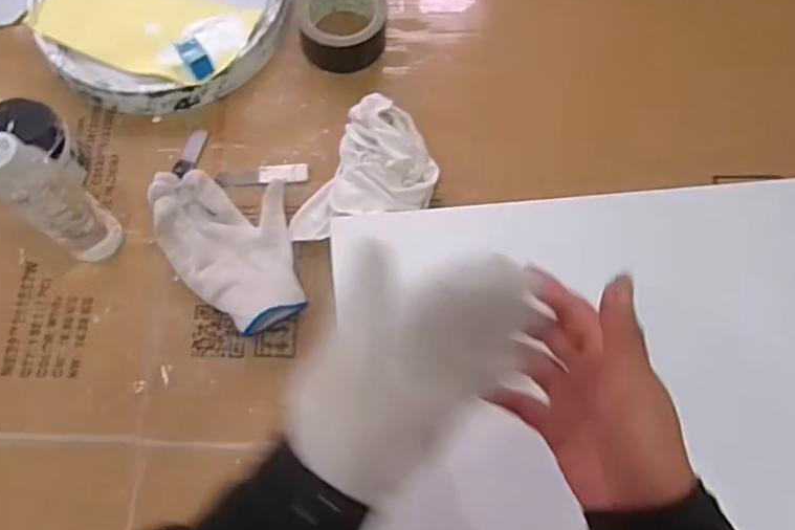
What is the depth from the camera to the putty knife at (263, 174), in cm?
66.0
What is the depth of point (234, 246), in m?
0.587
